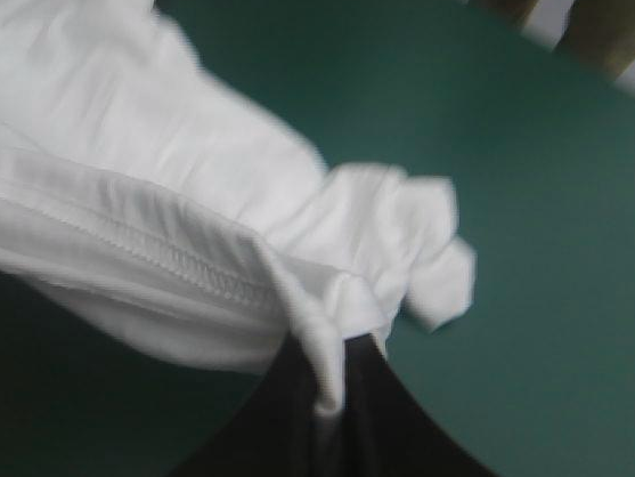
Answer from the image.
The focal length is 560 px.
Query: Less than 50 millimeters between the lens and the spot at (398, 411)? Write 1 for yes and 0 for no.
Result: 0
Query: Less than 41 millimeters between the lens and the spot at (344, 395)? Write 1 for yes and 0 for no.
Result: 0
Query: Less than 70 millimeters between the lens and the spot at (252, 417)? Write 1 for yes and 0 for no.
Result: 0
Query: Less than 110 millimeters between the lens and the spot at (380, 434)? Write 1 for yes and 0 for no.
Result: 1
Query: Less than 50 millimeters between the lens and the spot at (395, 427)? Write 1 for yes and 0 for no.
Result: 0
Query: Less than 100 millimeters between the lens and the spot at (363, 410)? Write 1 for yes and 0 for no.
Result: 1
